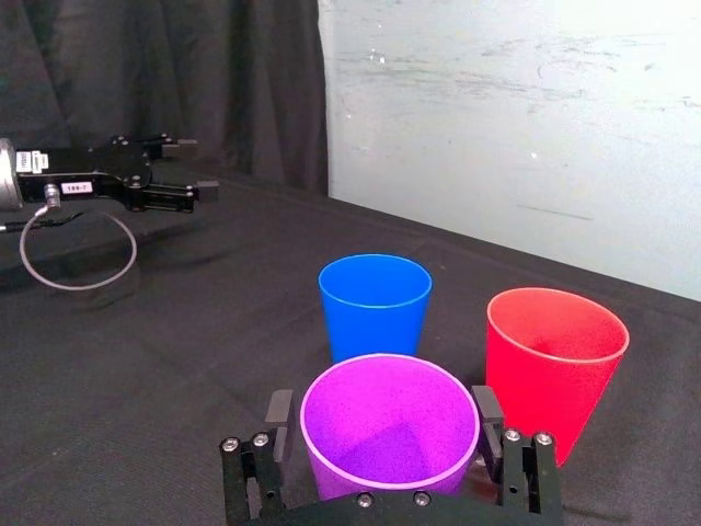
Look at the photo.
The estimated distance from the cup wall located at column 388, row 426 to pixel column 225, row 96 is 0.820 m.
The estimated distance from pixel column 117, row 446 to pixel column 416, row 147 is 0.747 m.
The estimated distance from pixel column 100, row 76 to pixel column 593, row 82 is 0.774 m.
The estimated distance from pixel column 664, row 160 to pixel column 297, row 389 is 0.617 m.
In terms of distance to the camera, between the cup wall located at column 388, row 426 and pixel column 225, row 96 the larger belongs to pixel column 225, row 96.
